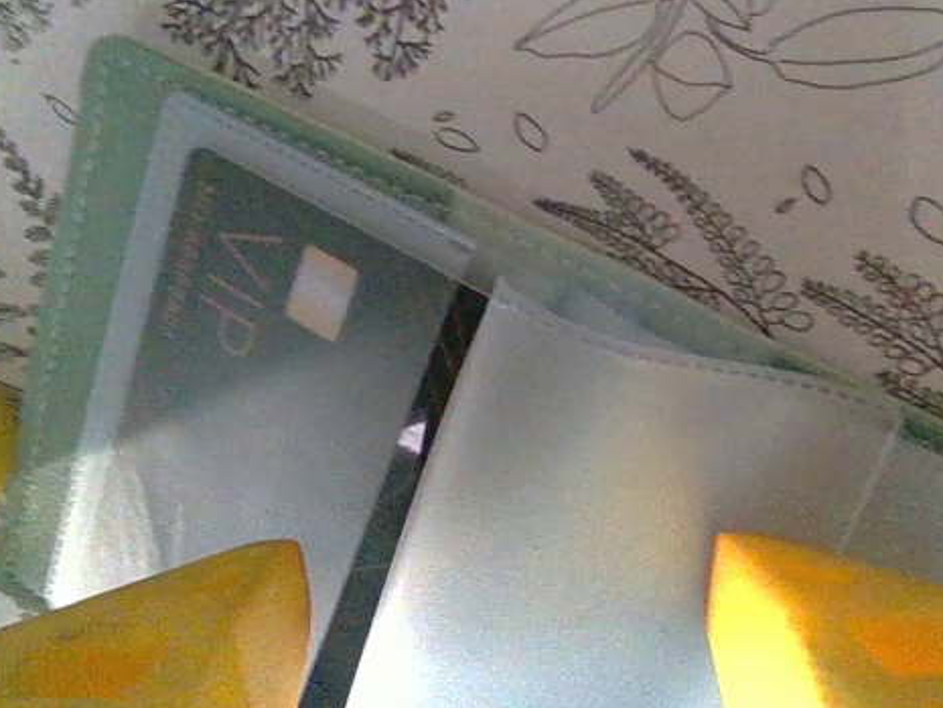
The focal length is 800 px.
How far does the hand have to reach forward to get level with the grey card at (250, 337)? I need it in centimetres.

3.7 centimetres.

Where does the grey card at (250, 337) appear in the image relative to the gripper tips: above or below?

In the image, the grey card at (250, 337) is above the gripper tips.

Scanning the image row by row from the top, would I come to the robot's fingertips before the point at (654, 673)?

Yes.

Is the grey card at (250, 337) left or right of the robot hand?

It's left for the grey card at (250, 337).

